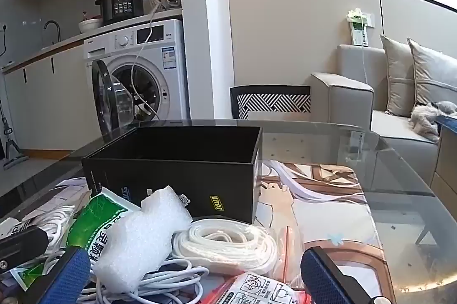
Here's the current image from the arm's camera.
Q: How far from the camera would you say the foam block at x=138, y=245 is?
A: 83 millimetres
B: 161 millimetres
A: B
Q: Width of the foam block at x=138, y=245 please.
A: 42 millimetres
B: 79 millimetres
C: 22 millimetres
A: A
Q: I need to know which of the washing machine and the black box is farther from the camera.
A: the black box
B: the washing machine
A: B
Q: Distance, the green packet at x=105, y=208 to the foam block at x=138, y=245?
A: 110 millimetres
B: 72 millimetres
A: B
